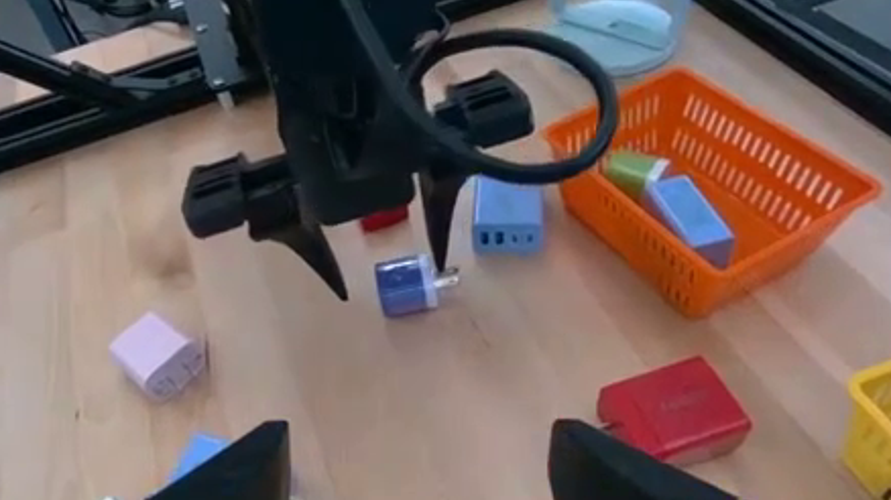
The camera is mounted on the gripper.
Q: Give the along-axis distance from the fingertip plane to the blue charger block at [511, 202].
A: 334 mm
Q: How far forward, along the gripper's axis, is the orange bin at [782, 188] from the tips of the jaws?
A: 308 mm
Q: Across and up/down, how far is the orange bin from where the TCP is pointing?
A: right by 241 mm and up by 1 mm
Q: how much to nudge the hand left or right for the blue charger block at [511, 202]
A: right by 83 mm
